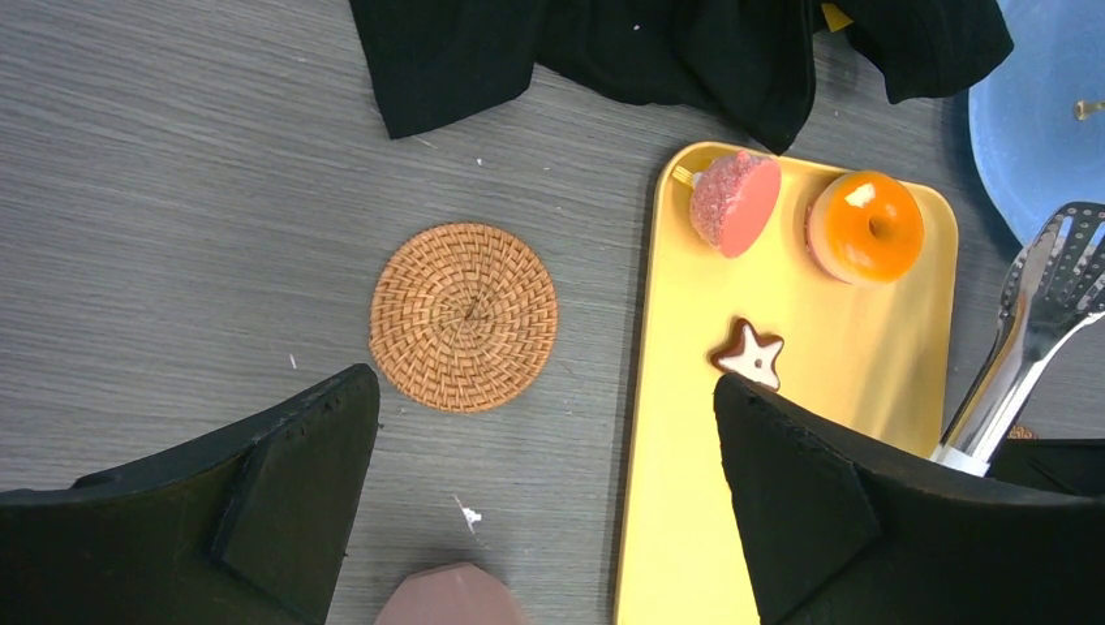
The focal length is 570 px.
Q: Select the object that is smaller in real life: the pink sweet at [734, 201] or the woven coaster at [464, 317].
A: the pink sweet
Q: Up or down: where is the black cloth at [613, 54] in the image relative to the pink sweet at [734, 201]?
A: up
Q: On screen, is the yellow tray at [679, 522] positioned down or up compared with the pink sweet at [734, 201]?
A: down
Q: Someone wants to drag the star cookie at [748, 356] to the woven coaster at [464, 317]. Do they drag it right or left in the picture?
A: left
